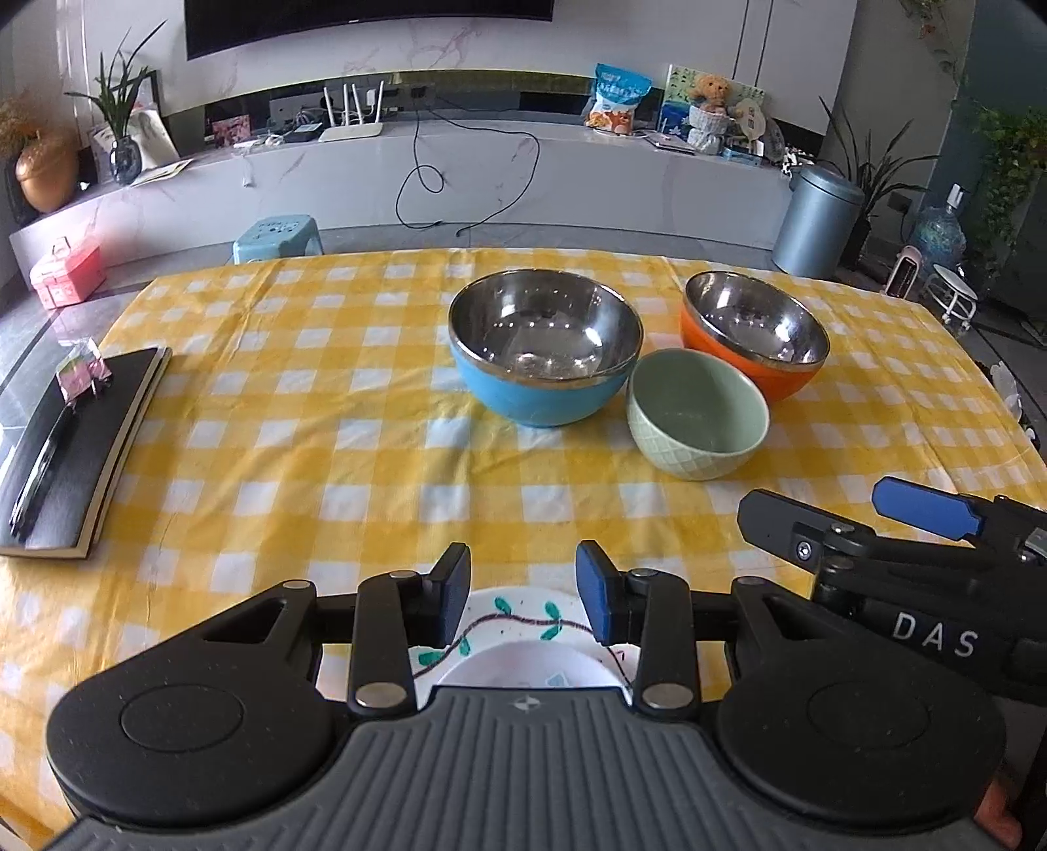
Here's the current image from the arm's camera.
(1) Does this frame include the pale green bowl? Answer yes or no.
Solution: Yes.
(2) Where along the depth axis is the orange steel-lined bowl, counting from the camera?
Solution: ~37.2 cm.
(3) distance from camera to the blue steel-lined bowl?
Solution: ~33.6 cm.
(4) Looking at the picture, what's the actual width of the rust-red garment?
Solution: Not in this picture.
